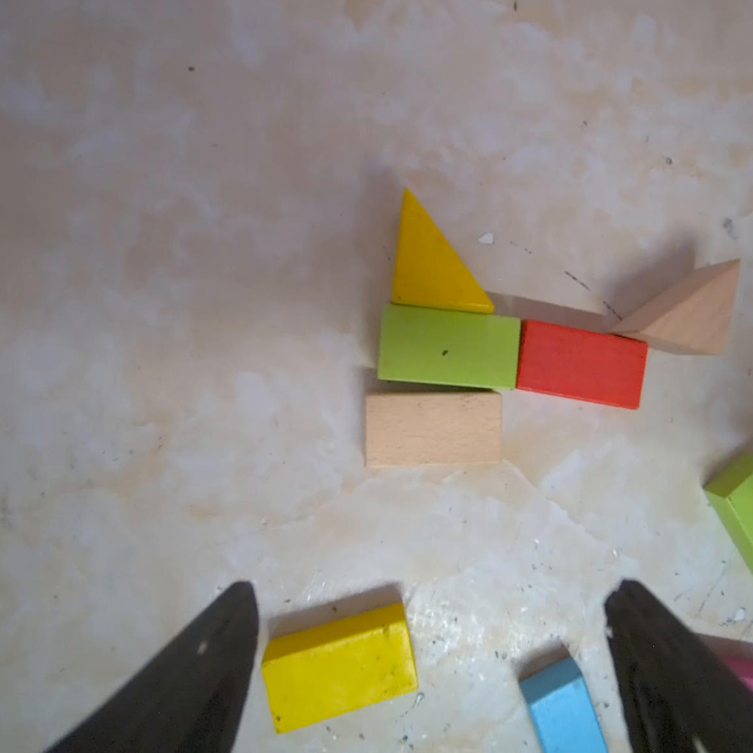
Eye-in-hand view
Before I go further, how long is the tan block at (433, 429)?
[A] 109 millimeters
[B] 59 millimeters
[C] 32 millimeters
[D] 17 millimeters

[B] 59 millimeters

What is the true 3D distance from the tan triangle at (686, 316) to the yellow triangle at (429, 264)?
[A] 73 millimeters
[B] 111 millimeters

[B] 111 millimeters

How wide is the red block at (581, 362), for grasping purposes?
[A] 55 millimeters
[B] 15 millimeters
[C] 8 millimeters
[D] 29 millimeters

[D] 29 millimeters

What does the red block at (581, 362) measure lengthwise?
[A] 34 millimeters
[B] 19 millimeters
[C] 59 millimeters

[C] 59 millimeters

